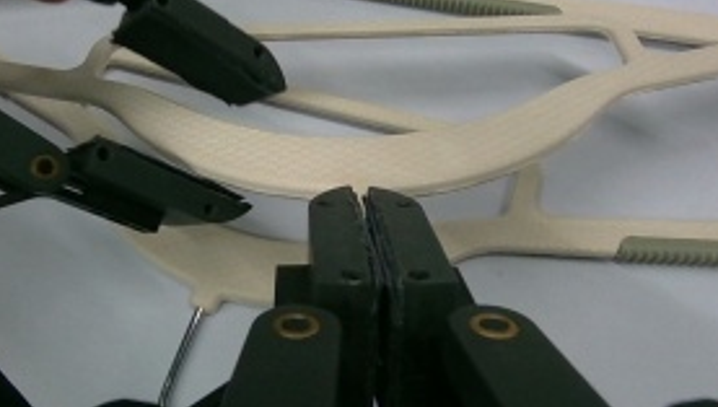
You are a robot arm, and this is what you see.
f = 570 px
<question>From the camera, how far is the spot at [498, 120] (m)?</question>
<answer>0.115</answer>
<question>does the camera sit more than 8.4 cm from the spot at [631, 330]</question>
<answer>yes</answer>
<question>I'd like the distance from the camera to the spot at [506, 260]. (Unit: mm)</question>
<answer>154</answer>
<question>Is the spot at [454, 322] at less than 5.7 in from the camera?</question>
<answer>yes</answer>
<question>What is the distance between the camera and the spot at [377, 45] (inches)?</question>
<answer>7.3</answer>
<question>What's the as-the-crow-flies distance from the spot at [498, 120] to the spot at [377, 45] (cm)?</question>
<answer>8.3</answer>
